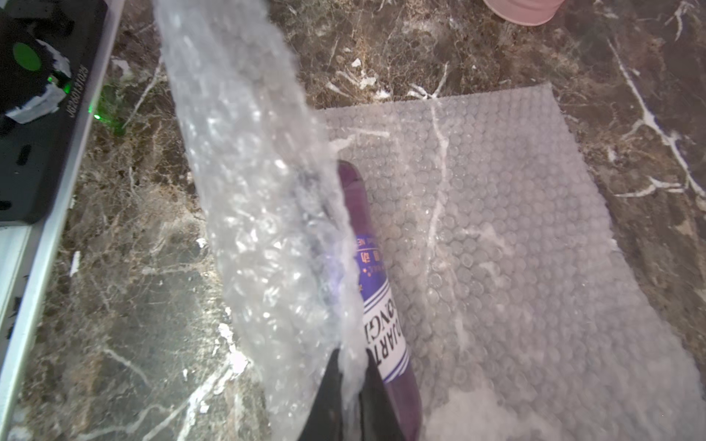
**Question:** Estimate the camera's range to the surface at (x=605, y=419). (in m)
**Answer:** 0.164 meters from the camera.

**Question:** What's the camera's distance to the surface at (x=362, y=149), in m?
**Answer:** The surface at (x=362, y=149) sits about 0.206 meters away.

**Question:** How much is the distance from the surface at (x=362, y=149) to the surface at (x=300, y=413), in m?
**Answer:** roughly 0.169 meters

**Question:** Looking at this photo, what's the depth of the surface at (x=479, y=131), in m?
**Answer:** It's roughly 0.221 meters from the lens.

**Question:** the camera and the surface at (x=406, y=362) less than 0.06 meters apart? Reply YES or NO.
**Answer:** NO

**Question:** what is distance of the surface at (x=421, y=22) to the camera
(in m)
**Answer:** Its depth is about 0.255 meters.

